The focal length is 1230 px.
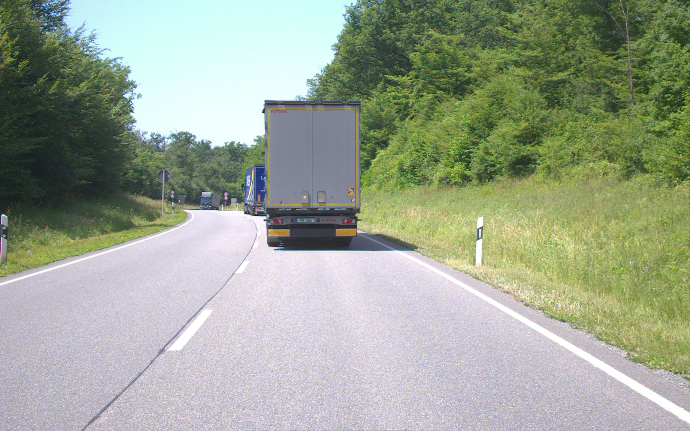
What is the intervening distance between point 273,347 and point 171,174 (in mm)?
59501

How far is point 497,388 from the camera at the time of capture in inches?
383

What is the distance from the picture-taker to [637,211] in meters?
31.8

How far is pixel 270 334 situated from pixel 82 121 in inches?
1991

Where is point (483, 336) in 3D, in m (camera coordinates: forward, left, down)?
(13.15, -1.50, 1.33)

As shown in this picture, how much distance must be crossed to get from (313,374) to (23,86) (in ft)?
134

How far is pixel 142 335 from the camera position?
43.2 feet

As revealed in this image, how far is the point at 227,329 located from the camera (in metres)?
13.7

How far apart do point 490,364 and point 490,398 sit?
1789 millimetres

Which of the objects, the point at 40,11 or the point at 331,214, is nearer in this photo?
the point at 331,214

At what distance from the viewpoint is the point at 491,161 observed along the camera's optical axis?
213 feet

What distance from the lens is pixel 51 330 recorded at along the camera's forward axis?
44.6 ft

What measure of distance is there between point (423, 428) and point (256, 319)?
6.98 metres

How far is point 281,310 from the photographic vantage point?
15.9 metres

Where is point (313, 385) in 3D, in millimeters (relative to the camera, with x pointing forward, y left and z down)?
(9766, 233, 1377)

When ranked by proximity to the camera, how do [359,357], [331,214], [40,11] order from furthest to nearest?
1. [40,11]
2. [331,214]
3. [359,357]

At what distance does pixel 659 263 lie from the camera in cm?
2243

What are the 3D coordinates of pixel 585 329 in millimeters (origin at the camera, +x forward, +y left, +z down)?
(13916, -2748, 1330)

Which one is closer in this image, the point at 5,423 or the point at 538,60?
the point at 5,423

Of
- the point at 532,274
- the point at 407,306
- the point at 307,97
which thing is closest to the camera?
the point at 407,306

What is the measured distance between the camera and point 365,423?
818cm

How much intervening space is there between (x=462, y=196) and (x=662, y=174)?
2719 cm

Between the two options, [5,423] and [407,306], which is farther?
[407,306]
